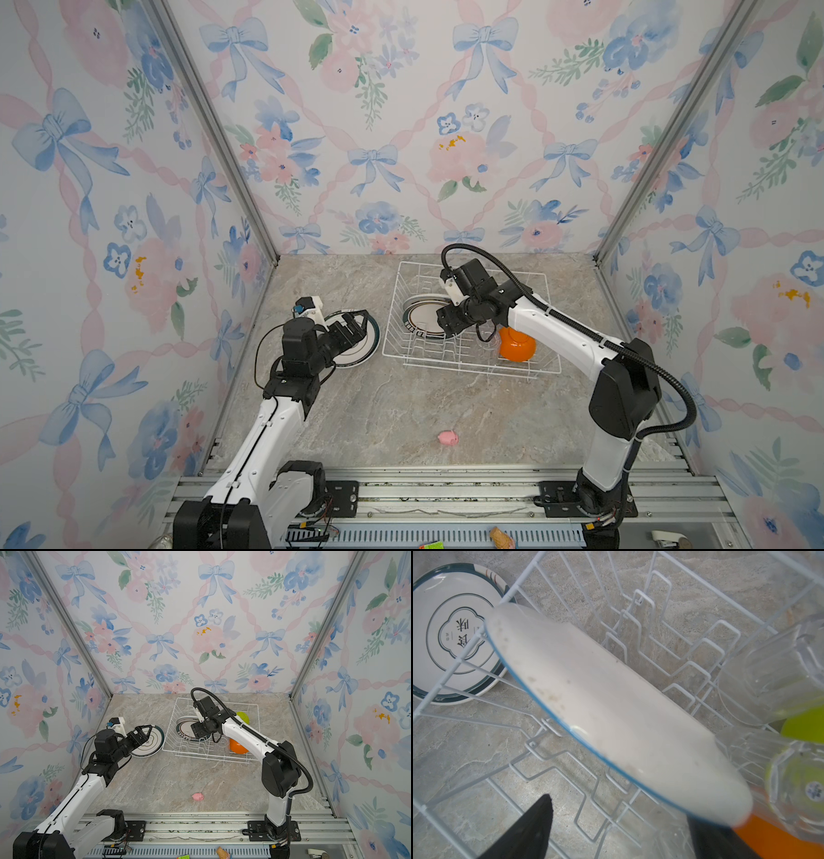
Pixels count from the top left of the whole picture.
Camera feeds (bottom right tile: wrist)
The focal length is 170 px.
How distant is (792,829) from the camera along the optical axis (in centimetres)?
12.2

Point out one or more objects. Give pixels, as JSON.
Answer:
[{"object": "glossy round plate", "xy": [613, 716]}]

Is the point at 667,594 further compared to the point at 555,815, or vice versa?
the point at 667,594

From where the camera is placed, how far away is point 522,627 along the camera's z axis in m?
0.068

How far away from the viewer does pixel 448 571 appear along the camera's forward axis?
260 millimetres

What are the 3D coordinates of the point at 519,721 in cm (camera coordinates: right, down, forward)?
(-14.6, 2.3, 25.5)

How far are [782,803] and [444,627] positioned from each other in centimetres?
44.6

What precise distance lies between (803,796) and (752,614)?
237 millimetres

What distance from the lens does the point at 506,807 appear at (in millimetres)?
244

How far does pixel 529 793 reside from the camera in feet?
0.800

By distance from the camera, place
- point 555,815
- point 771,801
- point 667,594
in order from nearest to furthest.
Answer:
point 771,801
point 555,815
point 667,594

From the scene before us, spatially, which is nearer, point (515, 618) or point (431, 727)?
point (515, 618)

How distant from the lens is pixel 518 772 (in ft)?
0.811

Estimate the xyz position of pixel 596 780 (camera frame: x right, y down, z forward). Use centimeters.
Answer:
(-3.0, 9.7, 23.9)

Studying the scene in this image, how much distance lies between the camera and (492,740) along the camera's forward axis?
0.255 metres

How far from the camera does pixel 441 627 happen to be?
26.5 cm

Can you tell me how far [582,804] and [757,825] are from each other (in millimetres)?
203

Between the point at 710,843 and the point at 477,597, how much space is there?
0.381 m
